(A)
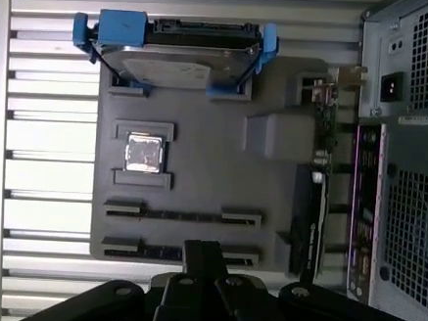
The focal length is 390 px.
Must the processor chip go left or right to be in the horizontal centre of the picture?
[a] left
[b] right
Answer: b
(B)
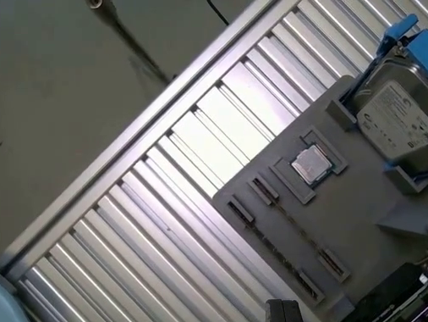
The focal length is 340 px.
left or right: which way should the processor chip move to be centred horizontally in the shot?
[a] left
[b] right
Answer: a
